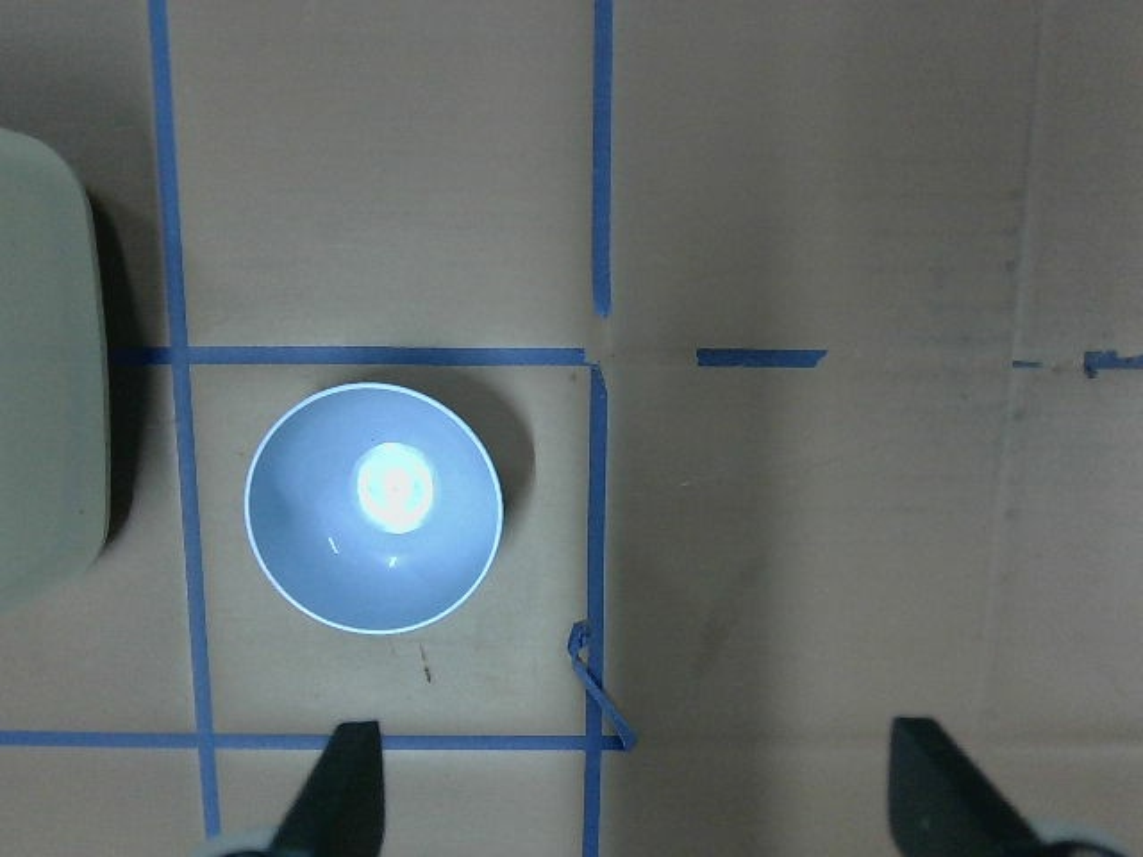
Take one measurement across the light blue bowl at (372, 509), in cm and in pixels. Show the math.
Actual size ~ 13.7 cm
Edge pixels: (282, 417), (464, 599)
Apparent size = sqrt((464 - 282)**2 + (599 - 417)**2) = 257 px
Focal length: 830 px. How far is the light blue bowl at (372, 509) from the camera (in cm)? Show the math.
Depth = focal length * actual size / apparent size = 830 * 13.7 / 257 = 44.2 cm
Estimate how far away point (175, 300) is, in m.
0.468
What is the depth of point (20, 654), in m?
0.503
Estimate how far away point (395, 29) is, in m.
0.444
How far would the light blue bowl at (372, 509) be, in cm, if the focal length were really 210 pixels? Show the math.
Depth = focal length * actual size / apparent size = 210 * 13.7 / 257 = 11.2 cm
